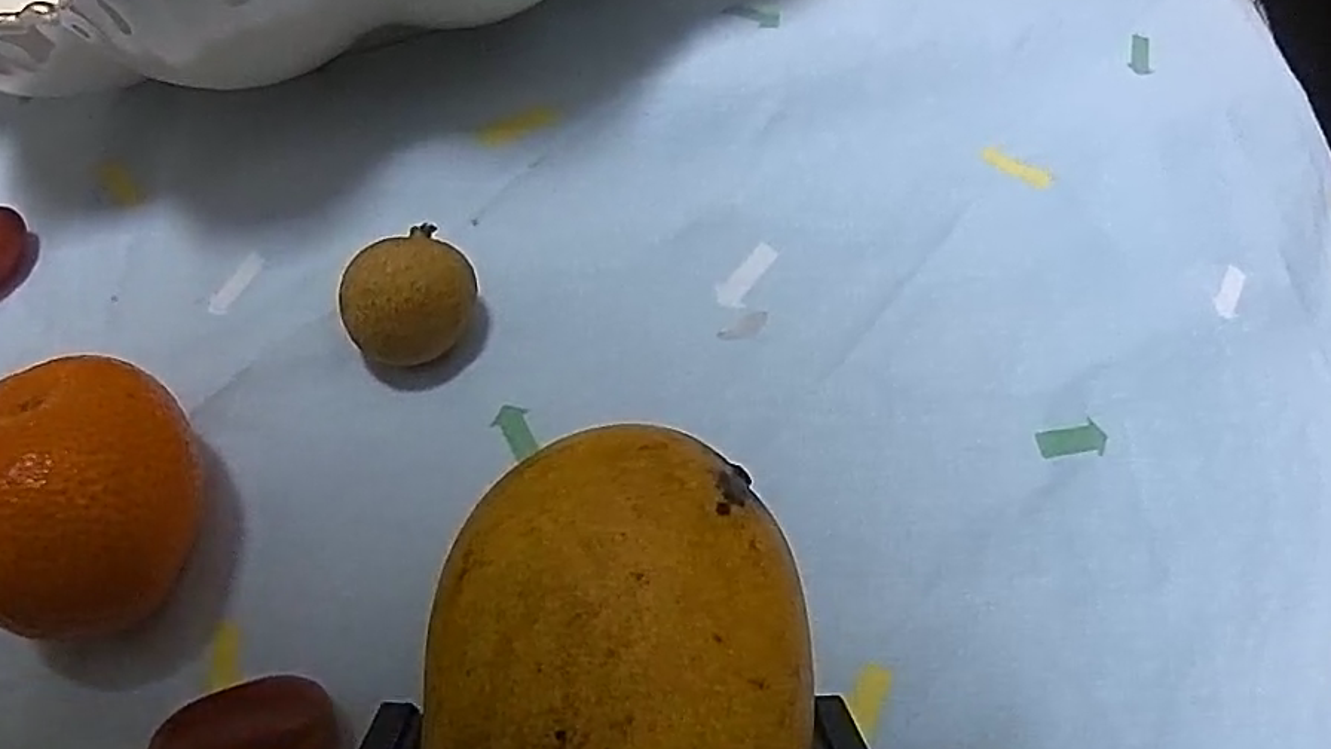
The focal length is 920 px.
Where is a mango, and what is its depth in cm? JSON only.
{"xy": [614, 675], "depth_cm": 9.6}
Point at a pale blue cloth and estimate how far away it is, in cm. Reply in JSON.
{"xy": [1117, 648], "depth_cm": 12.4}
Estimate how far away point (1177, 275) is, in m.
0.148
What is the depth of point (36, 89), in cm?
15.6
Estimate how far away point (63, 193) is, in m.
0.177
